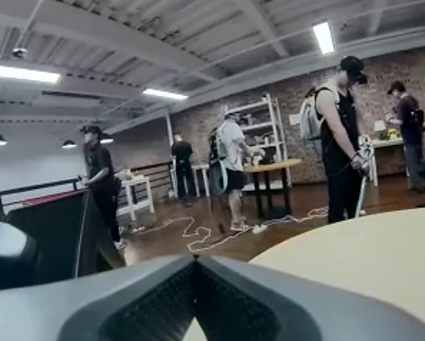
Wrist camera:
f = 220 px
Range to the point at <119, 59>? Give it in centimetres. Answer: Estimated at 339.4 cm.
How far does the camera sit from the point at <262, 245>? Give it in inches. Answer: Roughly 87.6 in from the viewpoint.
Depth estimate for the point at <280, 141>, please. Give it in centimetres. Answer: About 446.4 cm from the camera.
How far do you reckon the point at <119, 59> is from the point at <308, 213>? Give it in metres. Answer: The distance is about 4.004 m.
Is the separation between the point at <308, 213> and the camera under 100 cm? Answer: no
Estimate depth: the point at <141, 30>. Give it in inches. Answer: That's 104.3 in.
